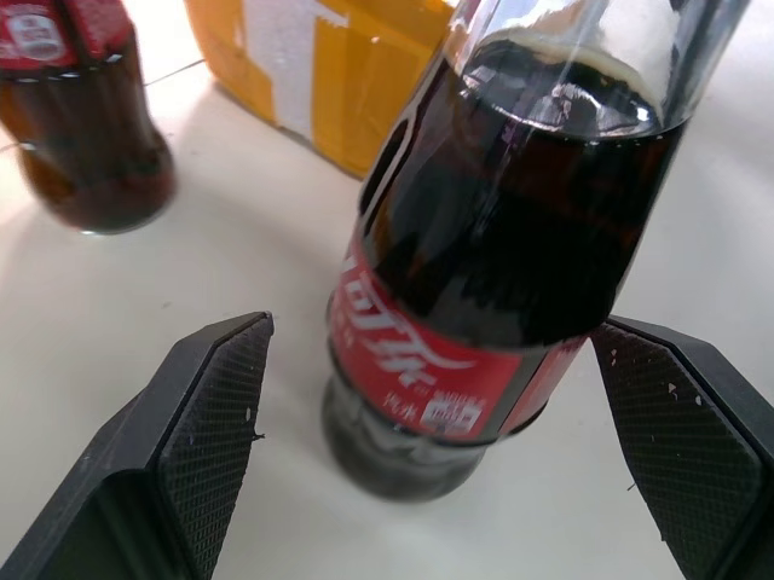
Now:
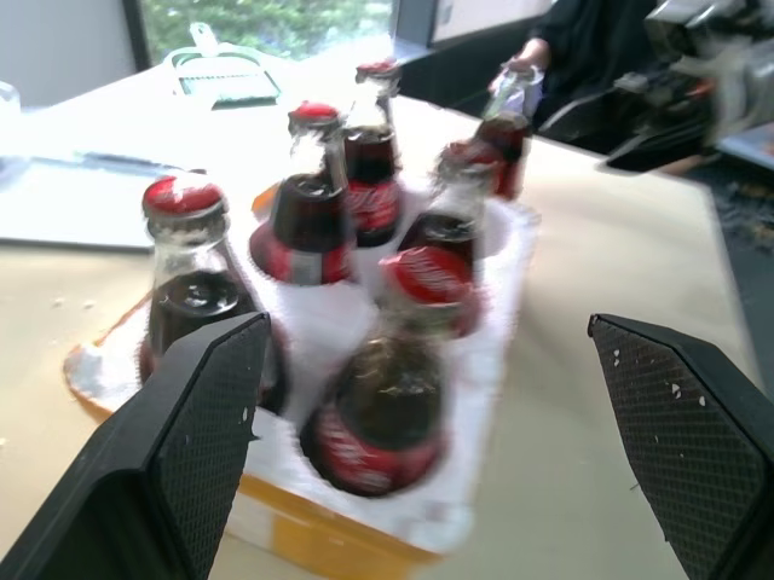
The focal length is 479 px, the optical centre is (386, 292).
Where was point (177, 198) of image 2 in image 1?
out of view
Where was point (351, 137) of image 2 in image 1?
out of view
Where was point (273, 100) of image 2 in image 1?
out of view
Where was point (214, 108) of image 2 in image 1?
out of view
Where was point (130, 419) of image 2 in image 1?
on the gripper
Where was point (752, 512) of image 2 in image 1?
on the gripper
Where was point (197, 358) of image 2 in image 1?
on the gripper
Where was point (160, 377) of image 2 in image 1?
on the gripper
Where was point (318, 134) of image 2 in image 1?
out of view
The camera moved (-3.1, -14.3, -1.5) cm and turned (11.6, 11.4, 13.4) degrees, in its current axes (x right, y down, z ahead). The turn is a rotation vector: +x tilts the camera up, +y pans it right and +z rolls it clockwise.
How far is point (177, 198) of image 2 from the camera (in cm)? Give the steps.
Match in image 1: out of view, so can't triangulate
Depth by eye ≈ 16.6 cm
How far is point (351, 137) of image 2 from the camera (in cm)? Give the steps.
Match in image 1: out of view, so can't triangulate
Depth by eye ≈ 30.9 cm
